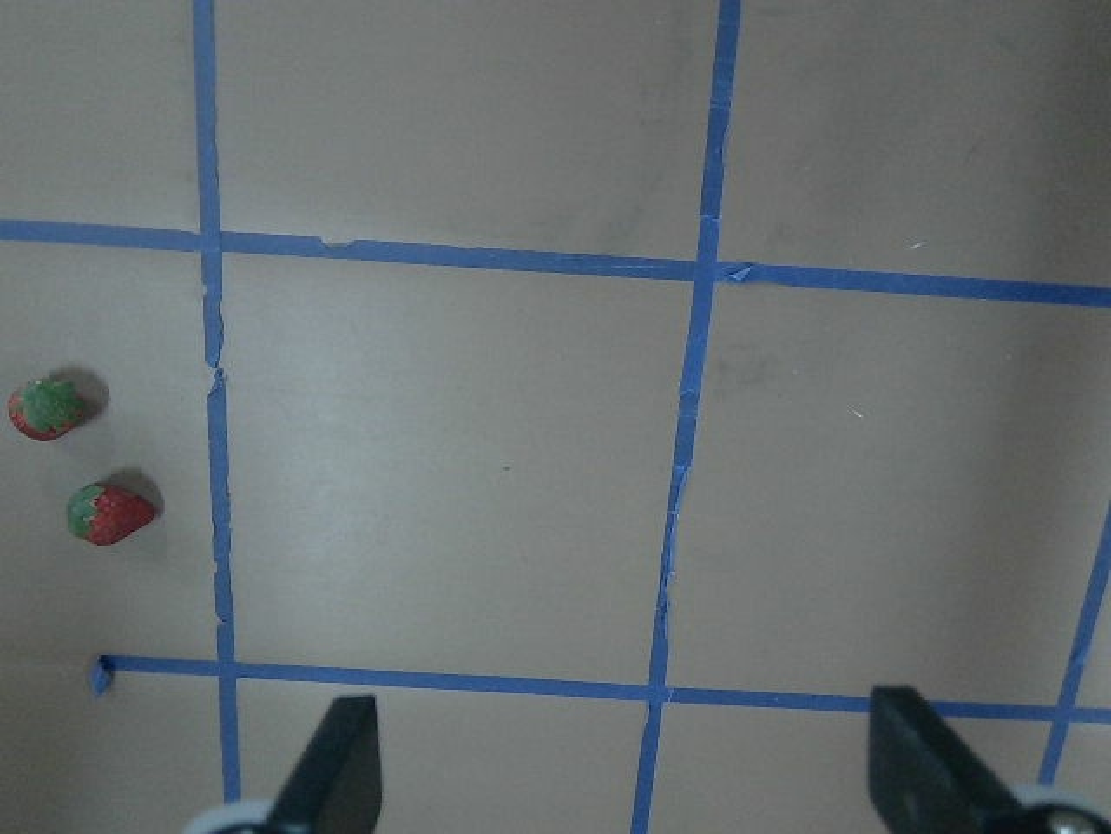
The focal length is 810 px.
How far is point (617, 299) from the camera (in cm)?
40.0
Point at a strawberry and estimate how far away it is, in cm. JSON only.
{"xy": [106, 513], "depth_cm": 39.9}
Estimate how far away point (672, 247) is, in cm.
39.4
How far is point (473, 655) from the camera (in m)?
0.451
